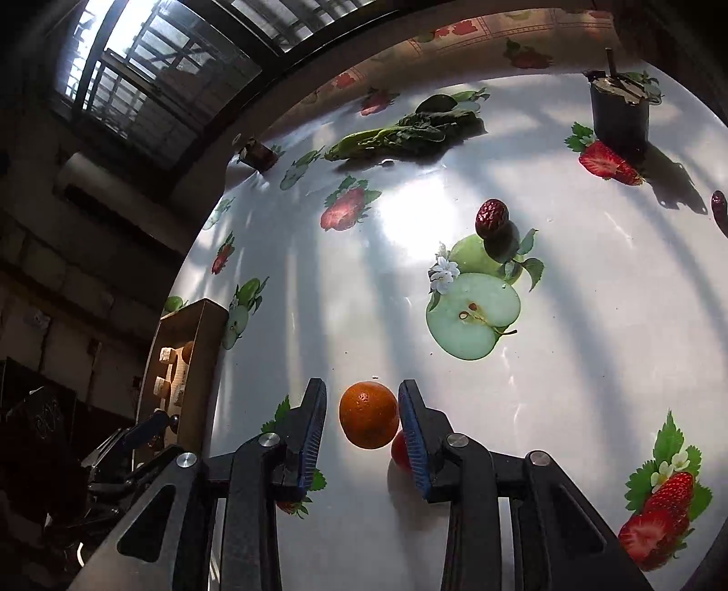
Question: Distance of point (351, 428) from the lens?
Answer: 118 mm.

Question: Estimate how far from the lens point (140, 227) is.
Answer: 1357 mm.

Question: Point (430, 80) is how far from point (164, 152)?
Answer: 2041 mm.

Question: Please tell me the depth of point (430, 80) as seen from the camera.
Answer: 311 mm.

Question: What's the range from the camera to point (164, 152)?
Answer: 1403 mm.

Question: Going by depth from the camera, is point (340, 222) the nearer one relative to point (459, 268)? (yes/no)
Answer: No.

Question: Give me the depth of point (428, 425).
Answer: 84 mm.

